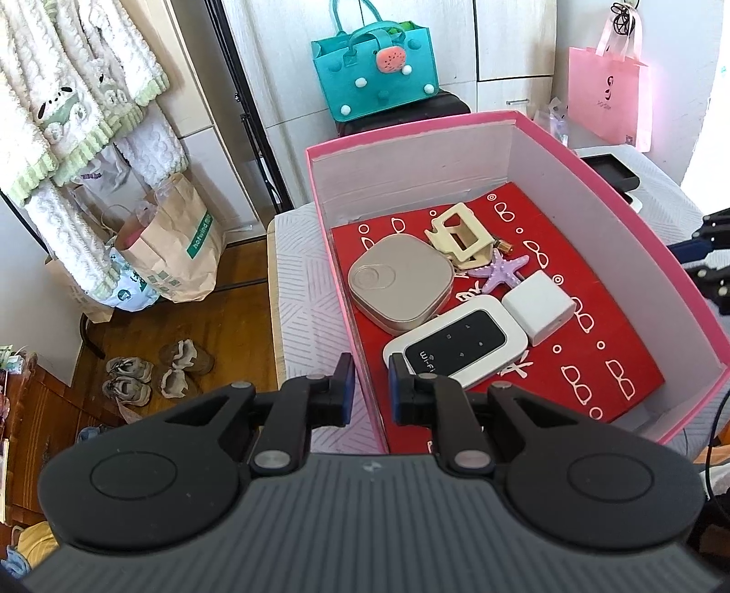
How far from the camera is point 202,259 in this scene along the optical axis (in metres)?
0.971

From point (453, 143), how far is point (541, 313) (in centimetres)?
17.0

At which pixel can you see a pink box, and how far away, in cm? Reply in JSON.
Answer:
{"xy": [635, 222], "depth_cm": 17.6}

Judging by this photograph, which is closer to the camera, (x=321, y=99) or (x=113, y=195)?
(x=321, y=99)

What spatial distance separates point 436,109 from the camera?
2.661 ft

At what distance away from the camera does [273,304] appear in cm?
30.3

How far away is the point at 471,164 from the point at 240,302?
3.542 feet

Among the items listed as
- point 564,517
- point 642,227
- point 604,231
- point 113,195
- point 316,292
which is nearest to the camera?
point 564,517

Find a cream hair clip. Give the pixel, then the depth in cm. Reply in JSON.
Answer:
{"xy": [458, 235], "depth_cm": 28.1}

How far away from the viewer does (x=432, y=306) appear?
0.245 meters

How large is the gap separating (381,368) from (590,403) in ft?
0.495

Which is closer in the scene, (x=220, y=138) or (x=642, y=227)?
(x=642, y=227)

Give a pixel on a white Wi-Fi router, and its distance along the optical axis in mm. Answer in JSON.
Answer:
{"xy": [456, 340], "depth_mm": 231}

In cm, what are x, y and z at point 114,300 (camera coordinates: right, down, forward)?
(-86.3, 6.6, 91.7)

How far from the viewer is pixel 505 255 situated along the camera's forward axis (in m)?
0.281

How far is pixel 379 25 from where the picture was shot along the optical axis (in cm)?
55.7

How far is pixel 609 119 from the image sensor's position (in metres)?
0.716

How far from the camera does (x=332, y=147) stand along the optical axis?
0.268 metres

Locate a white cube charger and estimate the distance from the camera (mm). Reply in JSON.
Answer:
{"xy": [540, 308], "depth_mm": 221}

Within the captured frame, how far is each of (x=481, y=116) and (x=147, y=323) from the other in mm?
1430

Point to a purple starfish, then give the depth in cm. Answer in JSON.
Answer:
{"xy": [497, 271], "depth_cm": 26.5}

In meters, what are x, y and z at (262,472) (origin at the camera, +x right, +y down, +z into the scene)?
(-0.020, 0.036, 0.054)
